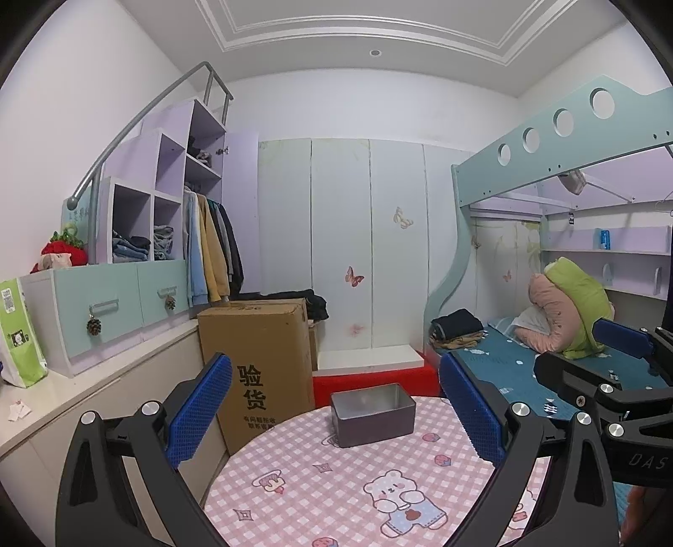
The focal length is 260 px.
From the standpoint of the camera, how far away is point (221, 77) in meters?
1.514

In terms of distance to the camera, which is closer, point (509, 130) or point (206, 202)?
point (206, 202)

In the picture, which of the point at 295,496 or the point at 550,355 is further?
the point at 295,496

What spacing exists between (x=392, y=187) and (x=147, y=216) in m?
1.487

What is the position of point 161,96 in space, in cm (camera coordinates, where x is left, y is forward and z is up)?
(78.7, 73.2, 82.8)

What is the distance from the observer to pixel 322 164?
1.658m

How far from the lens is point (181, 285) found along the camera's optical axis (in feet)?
3.417

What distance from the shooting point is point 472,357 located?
1331 mm

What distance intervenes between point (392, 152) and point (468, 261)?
3.149 feet

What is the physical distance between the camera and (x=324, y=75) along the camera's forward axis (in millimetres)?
1596

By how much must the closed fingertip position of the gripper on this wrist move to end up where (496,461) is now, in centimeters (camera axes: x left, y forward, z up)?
(-4.9, -7.5, -2.1)

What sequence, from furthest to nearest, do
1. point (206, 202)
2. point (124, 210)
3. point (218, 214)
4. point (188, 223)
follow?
point (218, 214)
point (206, 202)
point (188, 223)
point (124, 210)

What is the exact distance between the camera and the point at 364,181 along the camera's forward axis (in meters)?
1.678

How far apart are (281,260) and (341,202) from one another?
55.8cm

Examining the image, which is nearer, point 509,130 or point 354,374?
point 354,374

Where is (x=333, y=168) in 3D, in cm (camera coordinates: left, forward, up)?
(3.2, 166.3, 77.6)

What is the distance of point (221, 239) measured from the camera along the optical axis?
4.444ft

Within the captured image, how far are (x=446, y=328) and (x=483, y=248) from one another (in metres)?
0.721

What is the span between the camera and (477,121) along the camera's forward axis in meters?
1.666

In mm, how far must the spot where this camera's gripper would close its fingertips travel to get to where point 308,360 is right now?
1154

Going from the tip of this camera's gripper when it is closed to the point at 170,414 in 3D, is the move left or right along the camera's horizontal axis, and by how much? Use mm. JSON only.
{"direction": "left", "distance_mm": 56}

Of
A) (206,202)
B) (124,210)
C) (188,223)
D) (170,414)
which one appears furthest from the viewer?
(206,202)

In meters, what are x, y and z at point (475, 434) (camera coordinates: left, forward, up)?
(-0.050, 0.073, -0.055)

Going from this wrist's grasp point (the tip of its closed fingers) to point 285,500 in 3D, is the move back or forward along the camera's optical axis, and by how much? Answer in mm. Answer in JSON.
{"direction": "forward", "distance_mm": 138}

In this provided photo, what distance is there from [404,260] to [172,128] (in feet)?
5.502

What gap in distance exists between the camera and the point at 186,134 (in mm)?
1026

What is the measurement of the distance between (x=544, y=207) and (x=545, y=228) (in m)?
0.188
